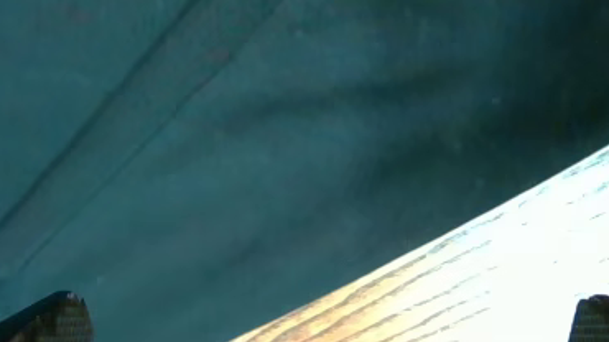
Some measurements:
**Tell me the along-axis distance from the gripper's tips to the dark fabric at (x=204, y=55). A rough figure will do. Write numbers in words.**
fifteen centimetres

**Does the end effector need a leftward or rightward shift to align with the dark fabric?**
left

